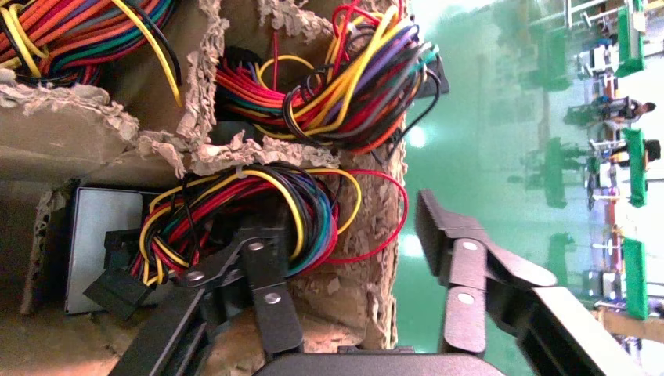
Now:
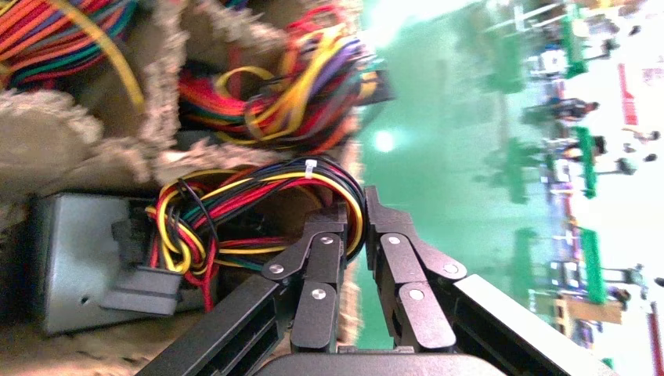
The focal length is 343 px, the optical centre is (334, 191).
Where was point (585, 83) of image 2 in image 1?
[640, 82]
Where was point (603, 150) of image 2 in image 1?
[657, 156]
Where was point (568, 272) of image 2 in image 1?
[606, 283]
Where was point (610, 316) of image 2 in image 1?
[651, 334]
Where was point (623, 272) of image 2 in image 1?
out of view
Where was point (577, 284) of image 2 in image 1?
[615, 297]
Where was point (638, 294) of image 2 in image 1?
out of view
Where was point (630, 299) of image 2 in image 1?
out of view
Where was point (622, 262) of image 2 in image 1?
out of view
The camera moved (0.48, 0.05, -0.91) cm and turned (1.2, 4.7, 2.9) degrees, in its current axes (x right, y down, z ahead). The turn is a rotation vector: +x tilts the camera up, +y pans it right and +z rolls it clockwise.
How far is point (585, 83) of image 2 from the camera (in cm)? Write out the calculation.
In image 1: (640, 82)
Lens distortion: small
Corrected for the turn = (640, 82) rotated by (-1.2, -4.7, -2.9) degrees = (586, 83)
Disparity in x = 586 - 585 = 1 px, too small to triangulate
Estimated depth ~ 478.8 cm
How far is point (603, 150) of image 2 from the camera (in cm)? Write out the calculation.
In image 1: (657, 156)
Lens distortion: small
Corrected for the turn = (657, 156) rotated by (-1.2, -4.7, -2.9) degrees = (605, 151)
Disparity in x = 605 - 603 = 2 px, too small to triangulate
Estimated depth ~ 465.1 cm
